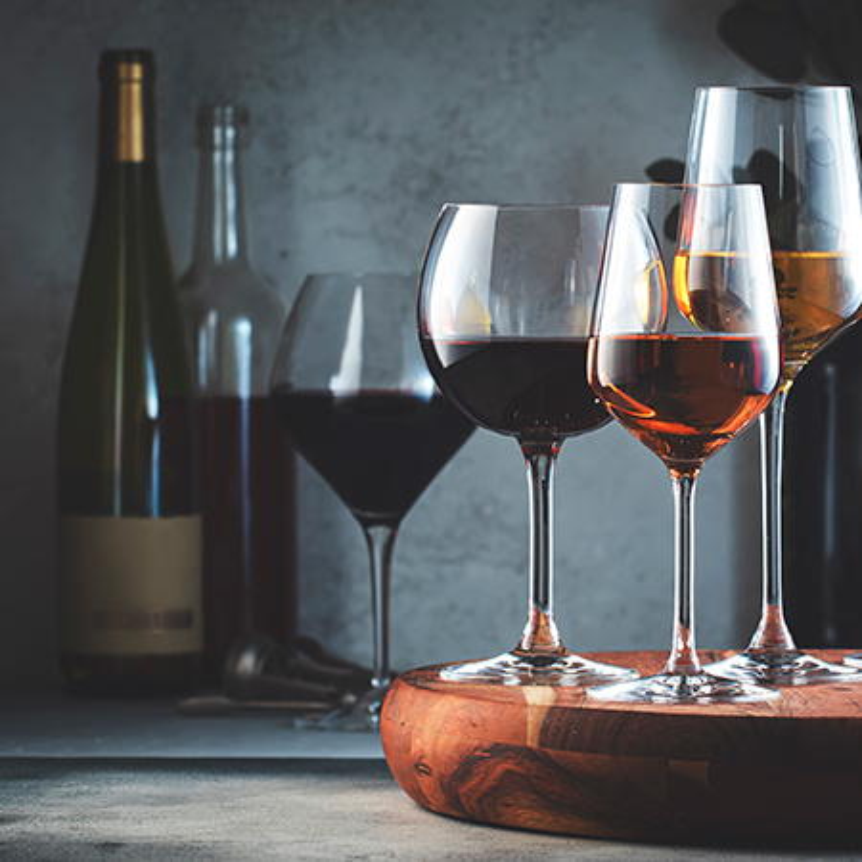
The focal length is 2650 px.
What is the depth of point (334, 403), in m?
1.301
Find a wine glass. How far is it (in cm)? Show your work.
Location: (684, 368)
Opposite edges: (680, 702), (688, 188)
Span in the image = √((688 − 680)² + (702 − 188)²) = 514 px
Real span ≈ 19.4 cm
Distance = focal length × real span ÷ span in the image = 2650 × 19.4 ÷ 514 = 100.0 cm
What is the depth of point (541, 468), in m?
1.089
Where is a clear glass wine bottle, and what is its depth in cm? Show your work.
Location: (238, 408)
Opposite edges: (221, 104), (221, 673)
Span in the image = 673 − 104 = 569 px
Real span ≈ 31.0 cm
Distance = focal length × real span ÷ span in the image = 2650 × 31.0 ÷ 569 = 144.4 cm
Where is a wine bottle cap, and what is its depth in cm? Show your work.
Location: (127, 64)
Opposite edges: (100, 66), (154, 62)
Span in the image = √((154 − 100)² + (66 − 62)²) = 54 px
Real span ≈ 2.8 cm
Distance = focal length × real span ÷ span in the image = 2650 × 2.8 ÷ 54 = 137.4 cm
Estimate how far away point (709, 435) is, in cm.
100.0
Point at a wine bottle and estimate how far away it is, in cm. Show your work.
Location: (127, 424)
Opposite edges: (127, 50), (127, 694)
Span in the image = 694 − 50 = 644 px
Real span ≈ 34.6 cm
Distance = focal length × real span ÷ span in the image = 2650 × 34.6 ÷ 644 = 142.4 cm
